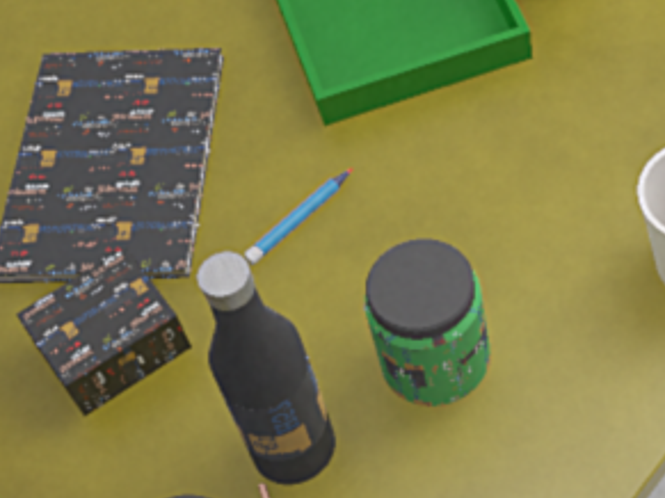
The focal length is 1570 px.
What is the direct line distance between point <485, 341> and the box seen at <106, 330> in mm?
Answer: Roughly 271 mm in a straight line.
Camera-to-box seen at <106, 330> range in mm?
Answer: It's 1169 mm away.
Let me know the depth of the pen seen at <295, 218>. Measure in mm.
Answer: I'd say 1244 mm.
Work out how far point <371, 215> is from the camera's viewpoint. Measure in mm.
Answer: The camera is 1246 mm from point <371, 215>.
Distance of point <485, 341> from the lens in mm?
Answer: Point <485, 341> sits about 1122 mm away.
Seen from the camera, which is farther off, point <428, 293> or point <220, 60>?
Answer: Point <220, 60> is more distant.
